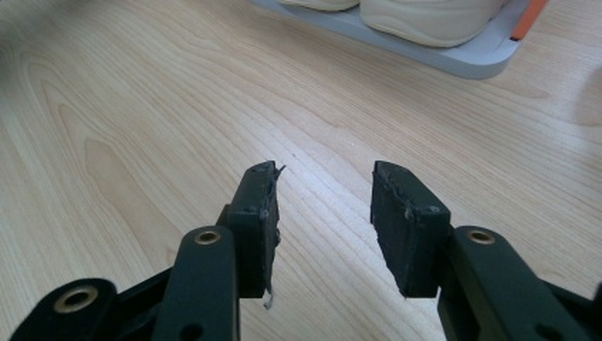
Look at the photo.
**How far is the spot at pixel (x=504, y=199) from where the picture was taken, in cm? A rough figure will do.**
~16 centimeters

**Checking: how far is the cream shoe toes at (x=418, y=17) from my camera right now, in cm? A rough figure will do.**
~18 centimeters

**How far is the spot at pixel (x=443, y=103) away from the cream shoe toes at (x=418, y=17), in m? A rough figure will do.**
~0.05 meters

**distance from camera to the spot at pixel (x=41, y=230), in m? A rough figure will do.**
~0.21 meters

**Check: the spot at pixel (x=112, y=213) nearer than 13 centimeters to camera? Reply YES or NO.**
NO

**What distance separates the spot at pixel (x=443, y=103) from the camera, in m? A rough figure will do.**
~0.20 meters

